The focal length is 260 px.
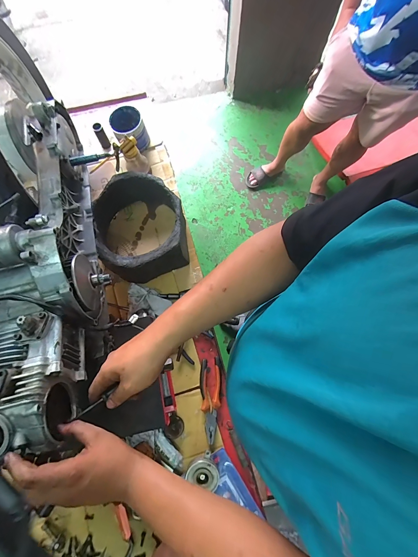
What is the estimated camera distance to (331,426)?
0.202 m

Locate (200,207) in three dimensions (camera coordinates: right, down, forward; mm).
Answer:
(-51, -417, 1554)

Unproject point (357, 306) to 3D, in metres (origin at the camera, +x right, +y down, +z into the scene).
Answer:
(0.117, 0.022, 0.207)

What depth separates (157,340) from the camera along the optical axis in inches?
14.39

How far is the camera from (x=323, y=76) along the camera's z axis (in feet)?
3.042

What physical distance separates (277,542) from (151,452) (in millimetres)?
423

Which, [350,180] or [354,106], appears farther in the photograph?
[350,180]

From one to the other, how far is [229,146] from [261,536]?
1787 mm

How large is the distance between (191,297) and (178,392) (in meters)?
0.426

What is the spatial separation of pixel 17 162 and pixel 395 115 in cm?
113.3

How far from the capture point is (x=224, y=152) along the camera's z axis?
65.47 inches

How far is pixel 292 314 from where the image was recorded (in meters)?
0.282

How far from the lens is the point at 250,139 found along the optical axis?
5.521ft

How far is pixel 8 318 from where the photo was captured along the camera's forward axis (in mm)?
400

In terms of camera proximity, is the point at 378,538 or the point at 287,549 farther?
the point at 287,549

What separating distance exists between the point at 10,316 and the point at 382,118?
124.0 centimetres

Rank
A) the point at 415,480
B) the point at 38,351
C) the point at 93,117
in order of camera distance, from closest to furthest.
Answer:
the point at 415,480, the point at 38,351, the point at 93,117

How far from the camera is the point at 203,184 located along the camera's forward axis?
5.270 ft

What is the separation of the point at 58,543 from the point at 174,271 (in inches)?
26.85

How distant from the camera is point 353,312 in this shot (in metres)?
0.209

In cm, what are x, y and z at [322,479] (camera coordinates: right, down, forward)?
(9.1, 16.1, 21.2)

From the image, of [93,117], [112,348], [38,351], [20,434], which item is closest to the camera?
[20,434]

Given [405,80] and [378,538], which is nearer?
[378,538]
